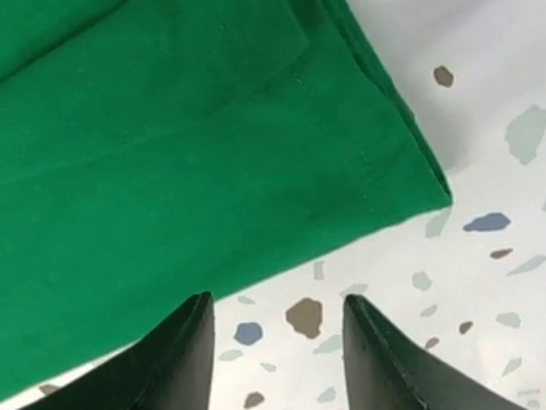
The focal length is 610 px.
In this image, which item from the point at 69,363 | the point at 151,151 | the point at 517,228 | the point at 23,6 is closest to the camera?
the point at 23,6

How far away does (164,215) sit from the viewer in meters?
0.20

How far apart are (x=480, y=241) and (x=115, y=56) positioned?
139 mm

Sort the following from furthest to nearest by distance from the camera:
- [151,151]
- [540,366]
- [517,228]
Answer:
[540,366] > [517,228] > [151,151]

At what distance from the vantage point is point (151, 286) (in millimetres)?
222

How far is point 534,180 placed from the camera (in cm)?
19.7

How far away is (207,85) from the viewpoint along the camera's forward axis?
166 millimetres

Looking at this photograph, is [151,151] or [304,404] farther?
[304,404]

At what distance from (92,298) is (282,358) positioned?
0.09 meters

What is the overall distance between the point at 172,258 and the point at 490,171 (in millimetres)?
111

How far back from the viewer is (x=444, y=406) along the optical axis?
78 millimetres

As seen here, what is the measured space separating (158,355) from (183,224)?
0.11 m

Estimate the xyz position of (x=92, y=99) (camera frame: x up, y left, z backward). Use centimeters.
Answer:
(2.9, 5.0, -16.9)

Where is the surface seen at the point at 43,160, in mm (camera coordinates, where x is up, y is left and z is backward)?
(13, 69, -183)

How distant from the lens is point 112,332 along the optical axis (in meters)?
0.24

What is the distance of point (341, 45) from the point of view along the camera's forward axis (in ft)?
0.52

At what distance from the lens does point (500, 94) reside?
0.17 metres

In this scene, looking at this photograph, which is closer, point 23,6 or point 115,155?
point 23,6

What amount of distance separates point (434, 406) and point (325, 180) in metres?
0.12

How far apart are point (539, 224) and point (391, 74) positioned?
85mm

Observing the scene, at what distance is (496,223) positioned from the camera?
0.690 ft

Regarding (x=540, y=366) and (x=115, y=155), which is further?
(x=540, y=366)

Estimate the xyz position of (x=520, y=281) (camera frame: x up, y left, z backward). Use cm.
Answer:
(-3.0, -9.6, -23.2)
